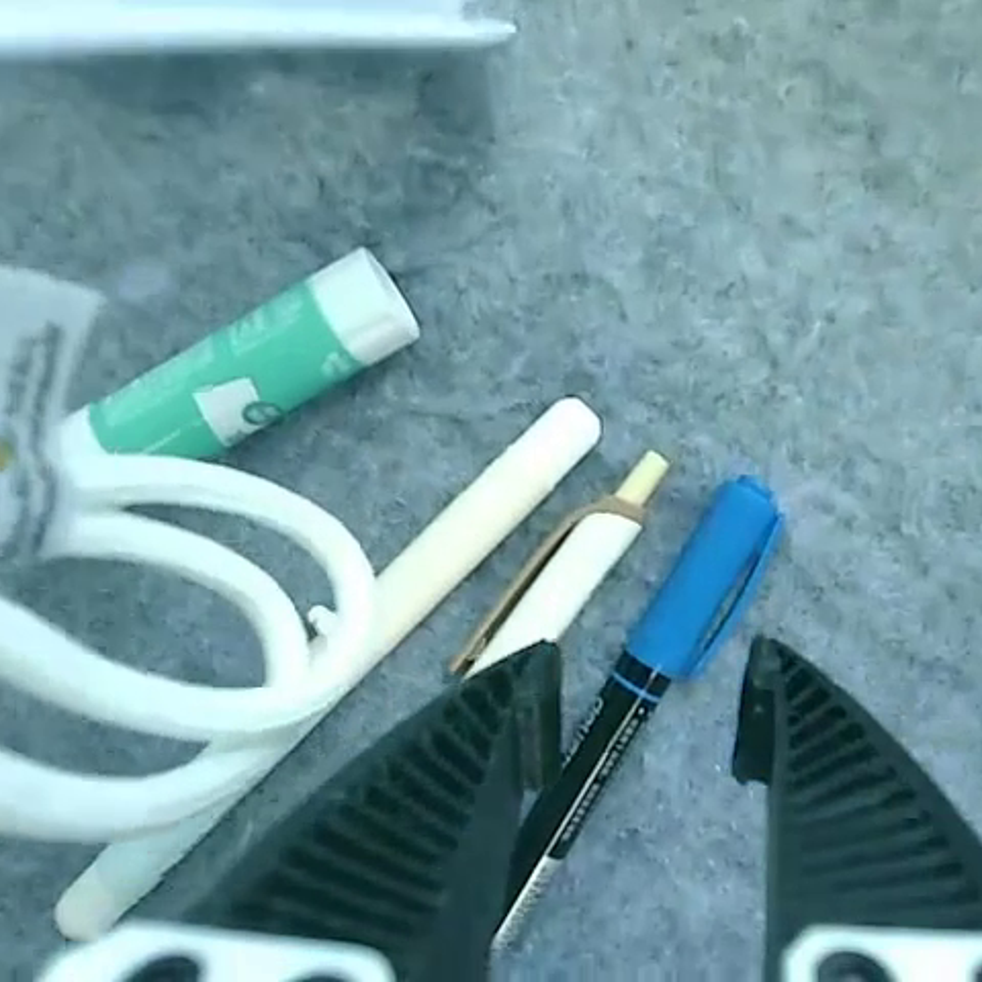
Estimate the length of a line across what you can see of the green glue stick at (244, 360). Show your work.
Real size ≈ 1.9 cm
Edge pixels: (225, 326), (278, 418)
Apparent size = √((278 - 225)² + (418 - 326)²) = 106 px
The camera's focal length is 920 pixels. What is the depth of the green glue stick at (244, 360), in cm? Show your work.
Distance from the camera = focal length · real size / apparent size = 920 · 1.9 / 106 = 16.5 cm
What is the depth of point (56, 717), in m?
0.184
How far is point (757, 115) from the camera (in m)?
0.187
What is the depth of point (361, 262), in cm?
17.1
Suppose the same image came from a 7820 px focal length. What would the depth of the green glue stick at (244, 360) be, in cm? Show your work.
Distance from the camera = focal length · real size / apparent size = 7820 · 1.9 / 106 = 140.2 cm
